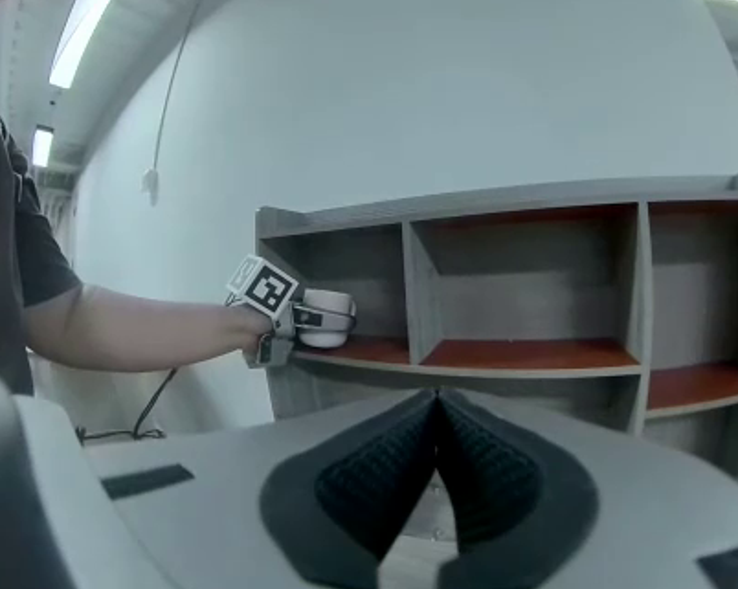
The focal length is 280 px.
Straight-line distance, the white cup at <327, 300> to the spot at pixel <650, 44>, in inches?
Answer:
about 31.3 inches
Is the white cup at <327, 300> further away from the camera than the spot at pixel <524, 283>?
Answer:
yes
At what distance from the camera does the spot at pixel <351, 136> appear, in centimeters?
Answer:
about 56.3 centimeters
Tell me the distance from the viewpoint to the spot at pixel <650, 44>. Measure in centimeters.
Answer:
about 21.2 centimeters
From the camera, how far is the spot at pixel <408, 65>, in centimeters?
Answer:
about 47.7 centimeters
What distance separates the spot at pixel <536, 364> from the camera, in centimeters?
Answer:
about 32.6 centimeters
